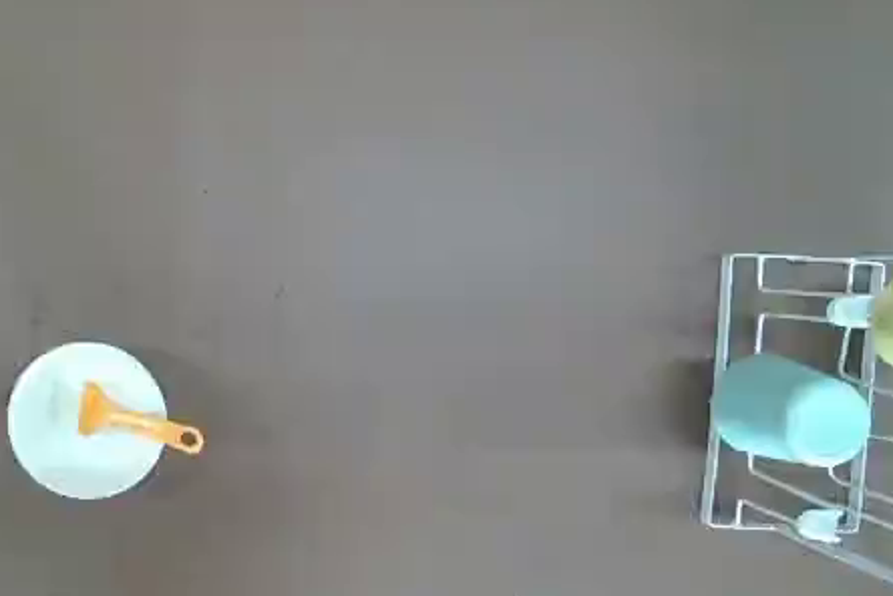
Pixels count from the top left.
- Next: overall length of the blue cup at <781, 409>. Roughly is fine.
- Approximately 0.12m.
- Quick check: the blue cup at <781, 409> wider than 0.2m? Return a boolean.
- False
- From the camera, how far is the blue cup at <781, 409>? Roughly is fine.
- Approximately 0.56m.
